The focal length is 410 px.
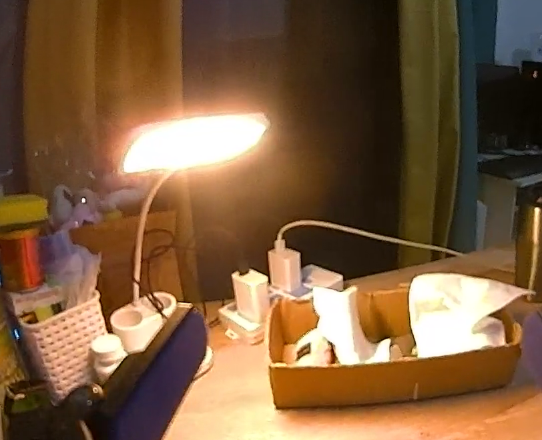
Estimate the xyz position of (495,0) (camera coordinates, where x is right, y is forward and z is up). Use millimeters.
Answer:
(926, 1380, 962)

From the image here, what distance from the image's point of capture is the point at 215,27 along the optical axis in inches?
38.82

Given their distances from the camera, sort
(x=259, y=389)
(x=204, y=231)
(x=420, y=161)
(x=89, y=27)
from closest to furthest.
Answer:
(x=259, y=389) < (x=89, y=27) < (x=204, y=231) < (x=420, y=161)

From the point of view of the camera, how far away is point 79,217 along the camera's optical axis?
1.625ft

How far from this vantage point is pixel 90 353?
0.410 m

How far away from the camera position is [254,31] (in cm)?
102.9

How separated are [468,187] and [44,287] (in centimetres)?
116.7

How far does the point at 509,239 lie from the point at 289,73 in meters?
0.931

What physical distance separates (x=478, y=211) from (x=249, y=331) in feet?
3.530

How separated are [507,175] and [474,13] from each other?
747 mm

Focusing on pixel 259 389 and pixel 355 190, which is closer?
pixel 259 389

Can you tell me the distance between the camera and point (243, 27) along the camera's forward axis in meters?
1.021

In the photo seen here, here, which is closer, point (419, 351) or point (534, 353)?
point (534, 353)

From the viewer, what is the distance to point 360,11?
108.2cm

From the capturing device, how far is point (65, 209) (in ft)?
1.624

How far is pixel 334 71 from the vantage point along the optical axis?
1090mm

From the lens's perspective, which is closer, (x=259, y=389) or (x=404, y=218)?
(x=259, y=389)

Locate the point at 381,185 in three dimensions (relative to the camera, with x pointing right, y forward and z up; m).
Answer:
(0.322, 1.164, 0.103)

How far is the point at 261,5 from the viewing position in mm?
1029

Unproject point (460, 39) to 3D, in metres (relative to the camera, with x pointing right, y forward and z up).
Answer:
(0.538, 1.024, 0.537)

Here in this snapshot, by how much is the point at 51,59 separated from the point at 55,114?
0.265ft

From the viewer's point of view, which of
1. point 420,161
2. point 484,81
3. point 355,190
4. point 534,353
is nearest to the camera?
point 534,353

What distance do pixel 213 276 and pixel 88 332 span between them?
519 millimetres
